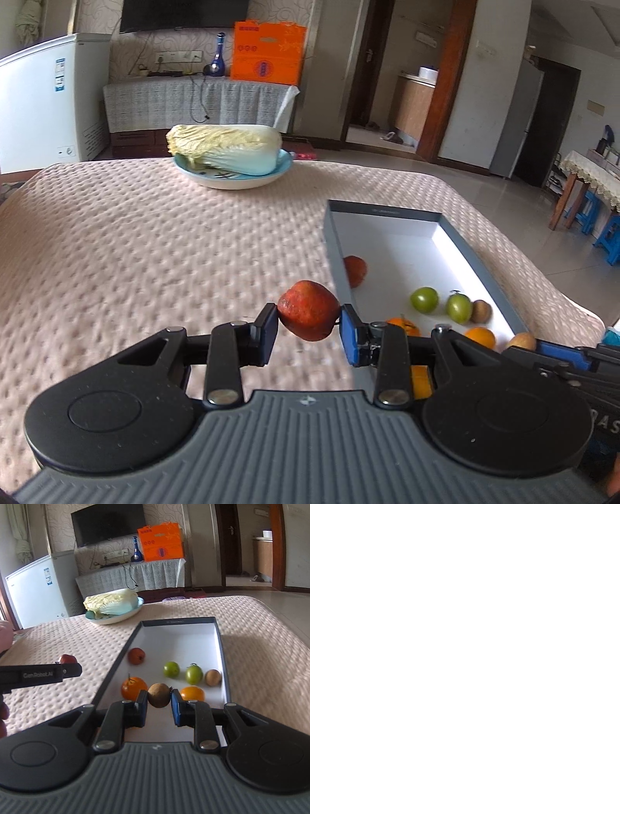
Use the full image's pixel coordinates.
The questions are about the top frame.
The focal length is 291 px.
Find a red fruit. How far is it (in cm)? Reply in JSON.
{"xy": [308, 310], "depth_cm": 13.7}
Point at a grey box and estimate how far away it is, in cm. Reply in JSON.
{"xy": [334, 240], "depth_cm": 29.3}
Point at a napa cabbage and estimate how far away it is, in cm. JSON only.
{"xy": [227, 147], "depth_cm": 41.8}
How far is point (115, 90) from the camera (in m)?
1.26
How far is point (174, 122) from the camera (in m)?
1.50
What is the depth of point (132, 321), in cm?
20.9
